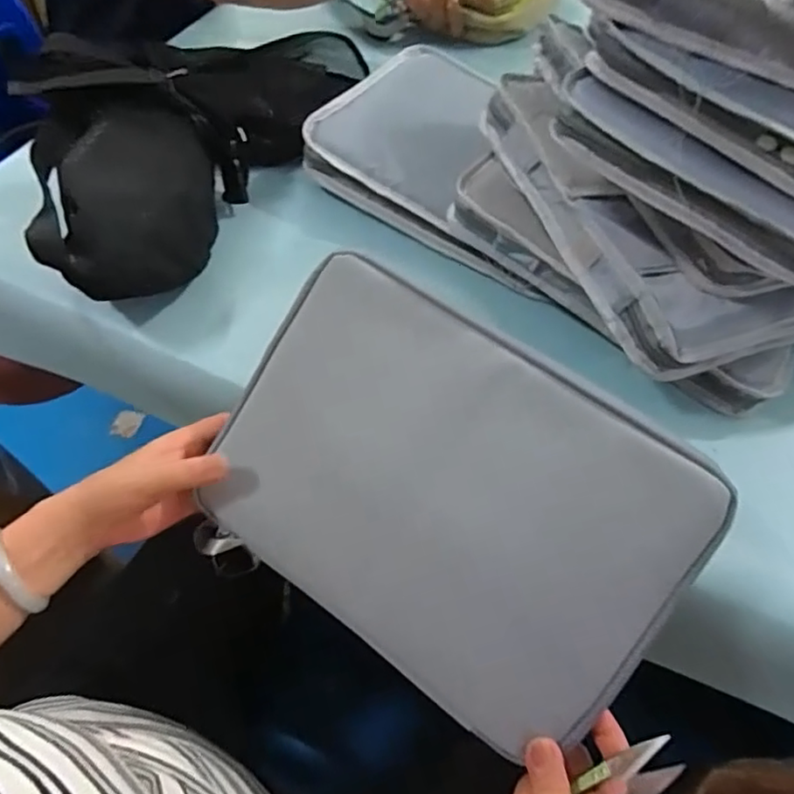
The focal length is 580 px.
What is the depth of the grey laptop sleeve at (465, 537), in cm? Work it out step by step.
Edges: (256, 372), (654, 638)
Real size ≈ 31.7 cm
Size in pixels = sqrt((654 - 256)^2 + (638 - 372)^2) = 479 px
Distance from the camera = focal length * real size / size in pixels = 580 * 31.7 / 479 = 38.4 cm
